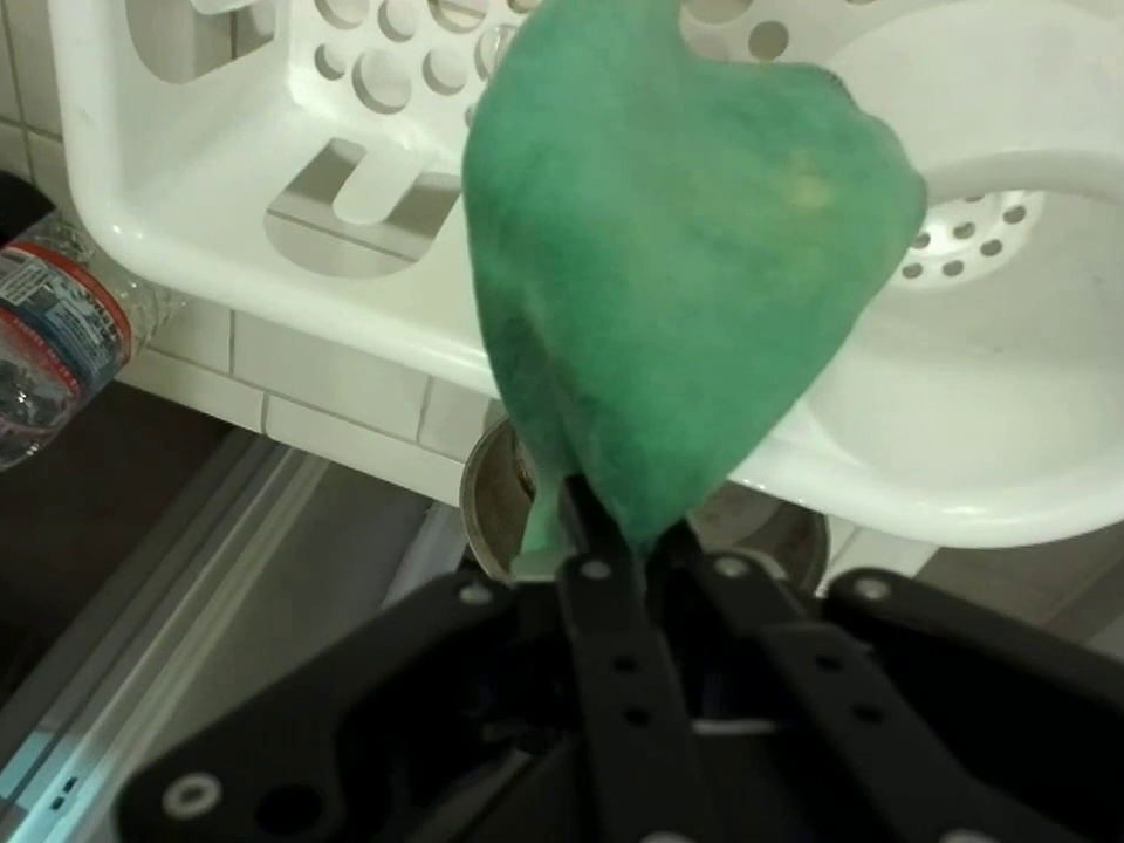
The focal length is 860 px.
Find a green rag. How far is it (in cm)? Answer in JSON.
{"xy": [697, 194], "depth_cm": 14.0}
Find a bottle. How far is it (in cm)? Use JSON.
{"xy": [25, 337], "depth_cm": 30.1}
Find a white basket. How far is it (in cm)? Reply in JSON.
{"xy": [999, 425], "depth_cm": 27.0}
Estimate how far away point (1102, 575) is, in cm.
137.7
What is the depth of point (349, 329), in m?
0.279
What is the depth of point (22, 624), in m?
2.402
